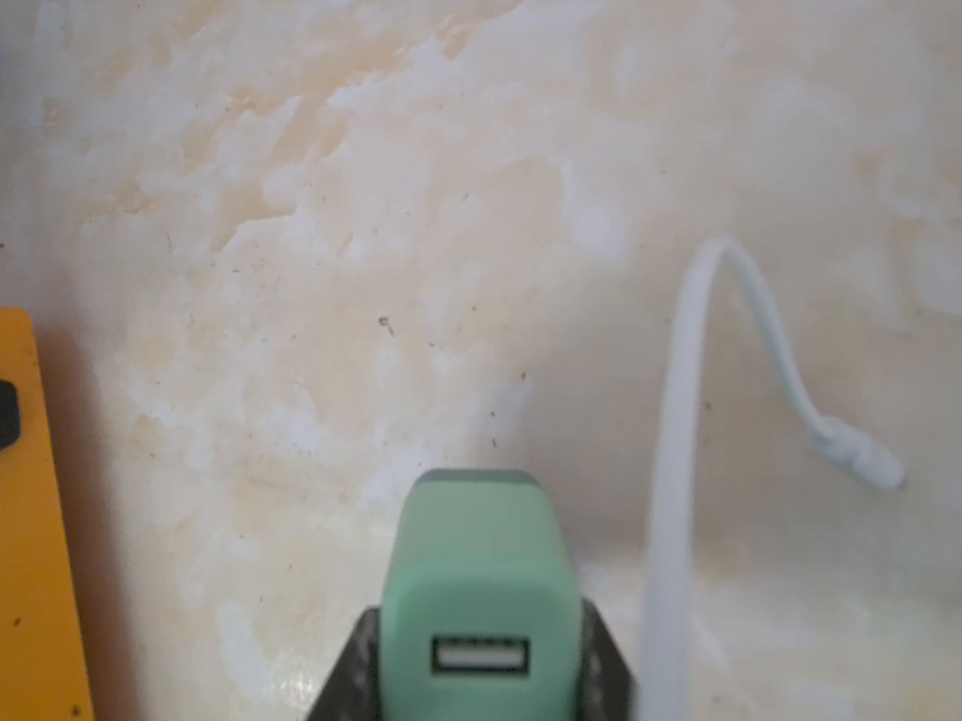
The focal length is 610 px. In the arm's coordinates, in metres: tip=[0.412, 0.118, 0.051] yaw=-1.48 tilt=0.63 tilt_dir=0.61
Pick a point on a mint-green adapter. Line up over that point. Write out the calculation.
Mint-green adapter: at (476, 551)
Going straight down, the gripper lands at: (476, 648)
Offset right in the picture ~ 0.005 m
Offset up in the picture ~ 0.019 m
Picture right, in the arm's axes = (cos(yaw), sin(yaw)) = (cos(-1.48), sin(-1.48)) = (0.091, -0.996)
Picture up, in the arm's axes = (-sin(yaw), cos(yaw)) = (0.996, 0.091)
Move = offset right * picture right + offset up * picture up = 0.005 * (0.091, -0.996) + 0.019 * (0.996, 0.091) = (0.019, -0.003) m
New position = tip + move = (0.412, 0.118) + (0.019, -0.003) = (0.431, 0.115) m
Length of the move = sqrt(0.019**2 + (-0.003)**2) = 0.019 m
Lined up before moving (within 0.02 m)? 0.019 < 0.02, so yes
